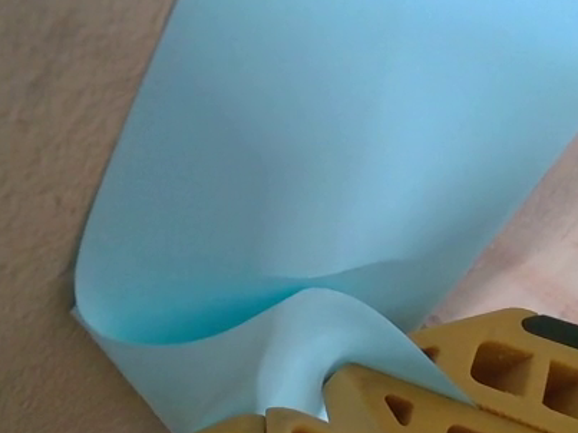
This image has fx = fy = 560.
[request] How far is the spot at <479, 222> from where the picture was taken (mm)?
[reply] about 127mm
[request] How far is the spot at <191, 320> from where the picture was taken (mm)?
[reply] about 73mm
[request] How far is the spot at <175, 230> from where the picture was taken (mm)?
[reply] about 61mm
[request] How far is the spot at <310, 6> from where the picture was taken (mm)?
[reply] about 56mm
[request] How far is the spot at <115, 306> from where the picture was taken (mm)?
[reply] about 60mm
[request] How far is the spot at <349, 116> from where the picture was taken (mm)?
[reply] about 73mm
